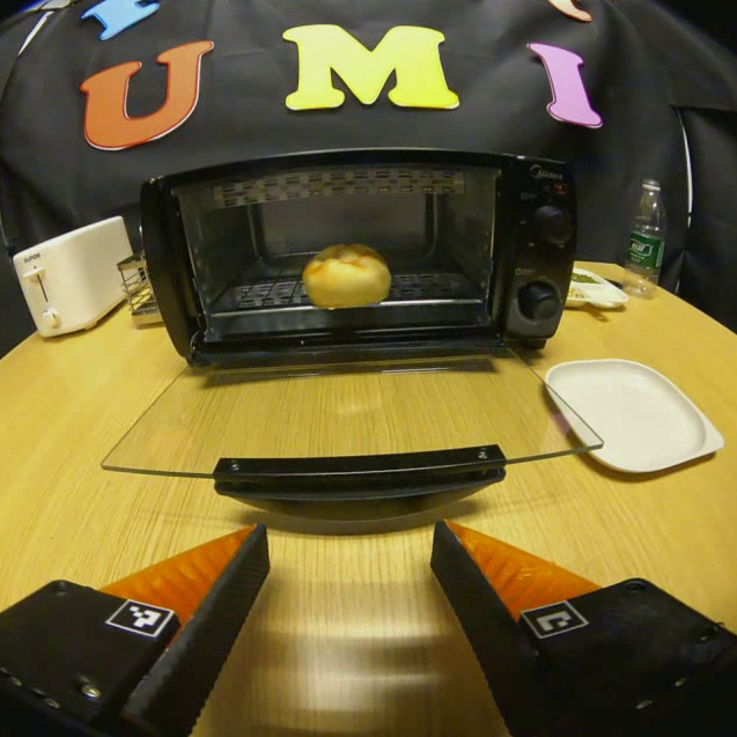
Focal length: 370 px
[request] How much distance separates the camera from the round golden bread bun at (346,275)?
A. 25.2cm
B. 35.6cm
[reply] A
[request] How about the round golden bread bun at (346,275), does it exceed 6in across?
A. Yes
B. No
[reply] B
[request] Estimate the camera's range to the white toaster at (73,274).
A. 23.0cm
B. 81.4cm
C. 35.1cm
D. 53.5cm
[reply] C
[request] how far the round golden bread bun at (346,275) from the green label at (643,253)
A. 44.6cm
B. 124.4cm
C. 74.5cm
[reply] A
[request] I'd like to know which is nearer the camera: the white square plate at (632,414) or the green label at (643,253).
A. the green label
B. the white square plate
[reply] B
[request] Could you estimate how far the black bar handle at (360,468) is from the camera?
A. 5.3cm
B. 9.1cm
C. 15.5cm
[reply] C
